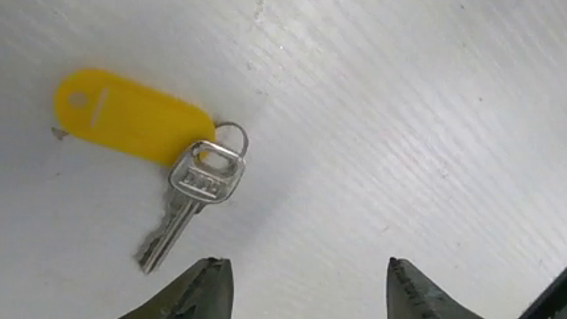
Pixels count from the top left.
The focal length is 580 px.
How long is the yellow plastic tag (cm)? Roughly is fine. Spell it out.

four centimetres

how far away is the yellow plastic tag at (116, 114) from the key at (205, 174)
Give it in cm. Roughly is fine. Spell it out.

three centimetres

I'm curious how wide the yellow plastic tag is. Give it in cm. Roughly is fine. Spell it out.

two centimetres

